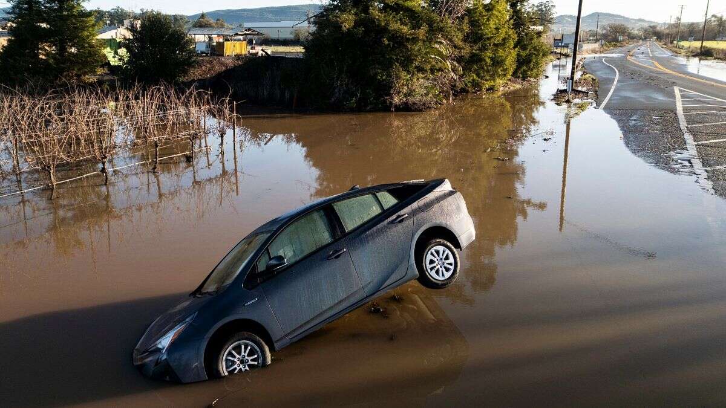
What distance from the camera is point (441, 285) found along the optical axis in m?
6.65

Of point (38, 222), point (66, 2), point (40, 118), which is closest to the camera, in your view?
point (38, 222)

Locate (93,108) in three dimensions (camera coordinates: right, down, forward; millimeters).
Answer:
(-7461, -2646, 16234)

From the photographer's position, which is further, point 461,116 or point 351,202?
point 461,116

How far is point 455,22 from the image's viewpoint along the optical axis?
31.8 metres

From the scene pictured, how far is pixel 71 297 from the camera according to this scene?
7695 millimetres

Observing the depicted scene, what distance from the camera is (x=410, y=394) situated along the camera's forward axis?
16.8 ft

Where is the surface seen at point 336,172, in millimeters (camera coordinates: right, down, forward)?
(-690, -807, 15039)

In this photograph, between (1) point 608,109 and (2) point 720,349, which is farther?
(1) point 608,109

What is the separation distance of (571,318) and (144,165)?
13.5 meters

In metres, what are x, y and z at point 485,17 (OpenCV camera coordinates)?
(7.05, -10.72, 33.75)

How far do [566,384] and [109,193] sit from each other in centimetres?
1142

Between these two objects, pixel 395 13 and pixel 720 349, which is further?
pixel 395 13

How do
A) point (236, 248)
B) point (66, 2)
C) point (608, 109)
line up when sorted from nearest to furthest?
point (236, 248) → point (608, 109) → point (66, 2)

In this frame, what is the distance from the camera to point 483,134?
20203 mm

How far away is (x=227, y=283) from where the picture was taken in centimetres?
567

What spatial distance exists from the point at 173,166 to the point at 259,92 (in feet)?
54.0

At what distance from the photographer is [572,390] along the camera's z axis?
16.3 ft

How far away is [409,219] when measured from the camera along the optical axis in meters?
6.40

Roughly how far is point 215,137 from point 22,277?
13182 mm

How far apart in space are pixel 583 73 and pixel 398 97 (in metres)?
20.7

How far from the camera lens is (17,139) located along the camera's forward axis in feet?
44.7

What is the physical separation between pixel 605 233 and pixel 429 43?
2038cm
